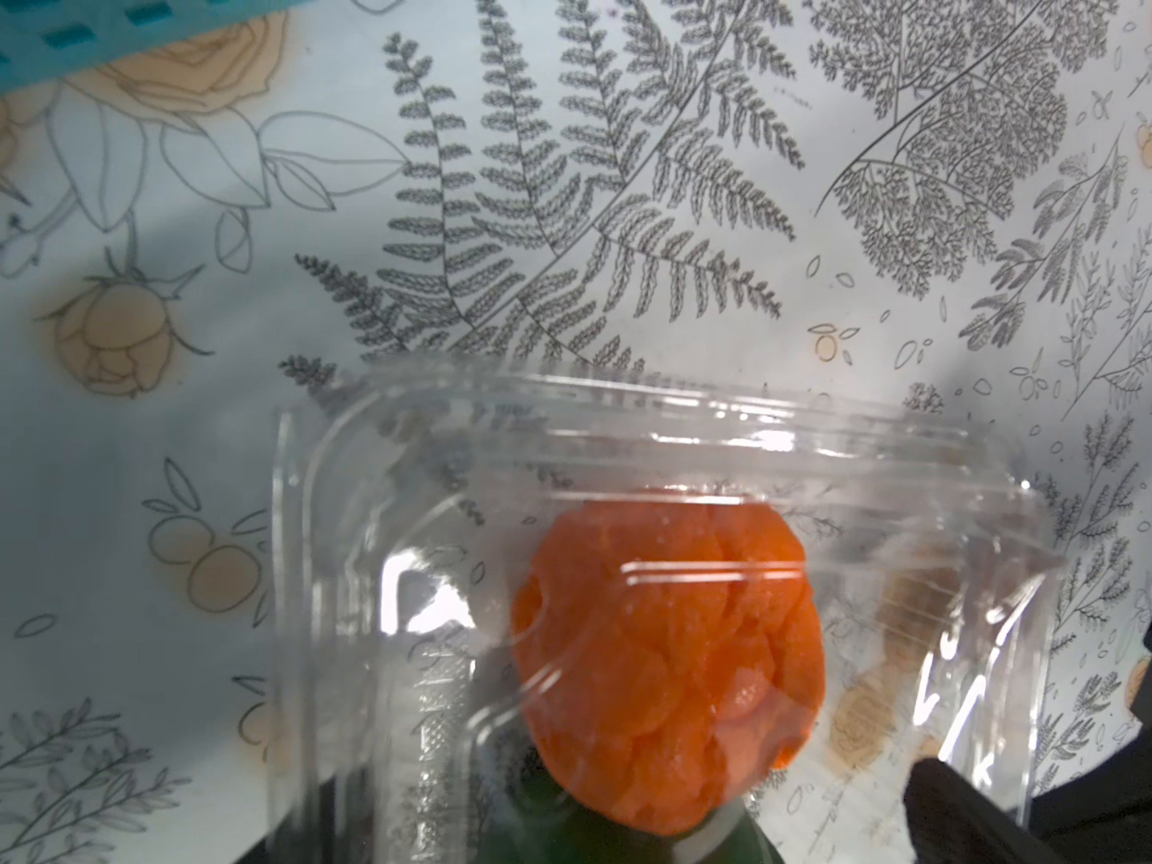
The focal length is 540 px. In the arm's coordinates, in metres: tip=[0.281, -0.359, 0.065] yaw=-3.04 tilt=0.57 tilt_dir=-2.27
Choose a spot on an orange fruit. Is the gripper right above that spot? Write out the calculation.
Orange fruit: at (667, 653)
Spot straight below the gripper: (629, 775)
Error right in the picture ~ 0.009 m
Error up in the picture ~ 0.019 m
Picture right, in the arm's axes = (cos(yaw), sin(yaw)) = (cos(-3.04), sin(-3.04)) = (-0.995, -0.101)
Picture up, in the arm's axes = (-sin(yaw), cos(yaw)) = (0.101, -0.995)
Move = error right * picture right + error up * picture up = 0.009 * (-0.995, -0.101) + 0.019 * (0.101, -0.995) = (-0.007, -0.020) m
Target = tip + move = (0.281, -0.359) + (-0.007, -0.020) = (0.274, -0.379) m
Length of the move = sqrt((-0.007)**2 + (-0.020)**2) = 0.021 m
Lined up (within 0.02 m)? 0.021 >= 0.02, so no
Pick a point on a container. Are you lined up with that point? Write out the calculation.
Container: at (437, 853)
Spot straight below the gripper: (629, 775)
Error right in the picture ~ -0.030 m
Error up in the picture ~ -0.030 m
Picture right, in the arm's axes = (cos(yaw), sin(yaw)) = (cos(-3.04), sin(-3.04)) = (-0.995, -0.101)
Picture up, in the arm's axes = (-sin(yaw), cos(yaw)) = (0.101, -0.995)
Move = error right * picture right + error up * picture up = -0.030 * (-0.995, -0.101) + (-0.030) * (0.101, -0.995) = (0.027, 0.033) m
Target = tip + move = (0.281, -0.359) + (0.027, 0.033) = (0.308, -0.326) m
Length of the move = sqrt(0.027**2 + 0.033**2) = 0.043 m
Lined up (within 0.02 m)? 0.043 >= 0.02, so no
